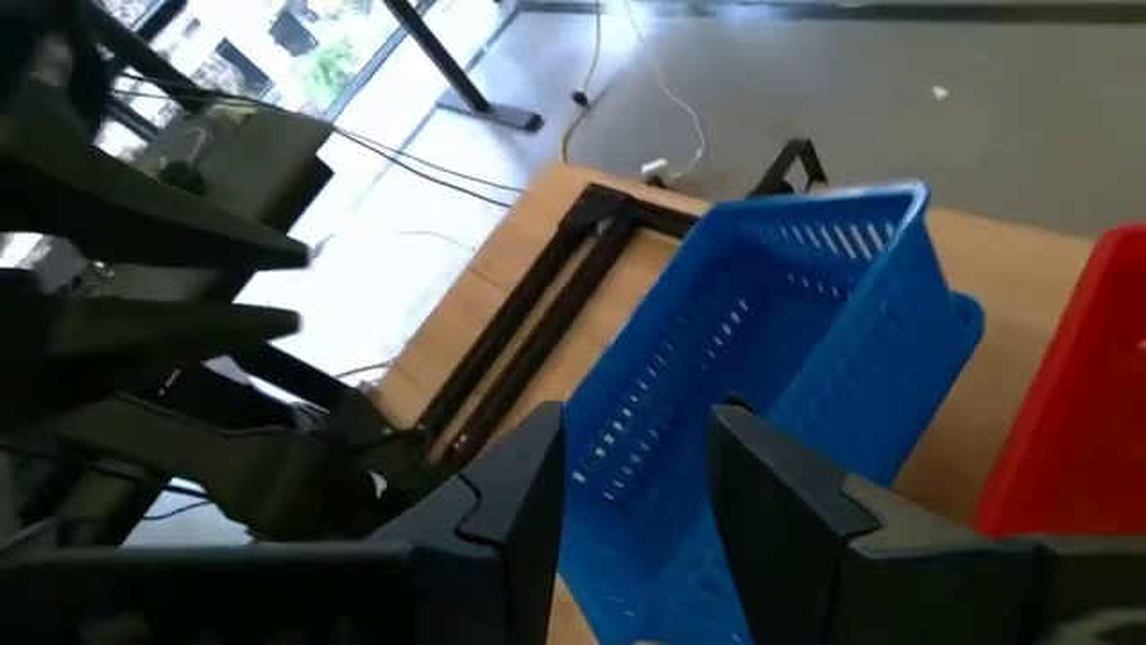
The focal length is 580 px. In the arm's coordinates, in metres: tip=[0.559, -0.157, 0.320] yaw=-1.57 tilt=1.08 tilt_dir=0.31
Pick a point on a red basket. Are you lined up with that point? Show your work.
Red basket: at (1068, 475)
Where the gripper would land, going straight down: (875, 640)
Gap right in the image ≈ 0.093 m
Gap up in the image ≈ 0.030 m
Image right, in the arm's axes = (cos(yaw), sin(yaw)) = (cos(-1.57), sin(-1.57)) = (0.001, -1.000)
Image up, in the arm's axes = (-sin(yaw), cos(yaw)) = (1.000, 0.001)
Move = gap right × image right + gap up × image up = 0.093 × (0.001, -1.000) + 0.030 × (1.000, 0.001) = (0.030, -0.093) m
Goal = tip + move = (0.559, -0.157) + (0.030, -0.093) = (0.589, -0.250) m
Length of the move = √(0.030² + (-0.093)²) = 0.098 m
Lined up (within 0.02 m)? 0.098 ≥ 0.02, so no
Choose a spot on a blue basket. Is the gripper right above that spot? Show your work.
Blue basket: at (801, 314)
Where the gripper would land, going straight down: (875, 640)
Gap right in the image ≈ 0.019 m, ignoring height (the point only appears left of the landing spot because of the viewpoint)
Gap up in the image ≈ 0.131 m
Image right, in the arm's axes = (cos(yaw), sin(yaw)) = (cos(-1.57), sin(-1.57)) = (0.001, -1.000)
Image up, in the arm's axes = (-sin(yaw), cos(yaw)) = (1.000, 0.001)
Move = gap right × image right + gap up × image up = 0.019 × (0.001, -1.000) + 0.131 × (1.000, 0.001) = (0.131, -0.019) m
Goal = tip + move = (0.559, -0.157) + (0.131, -0.019) = (0.690, -0.176) m
Length of the move = √(0.131² + (-0.019)²) = 0.132 m
Lined up (within 0.02 m)? 0.132 ≥ 0.02, so no
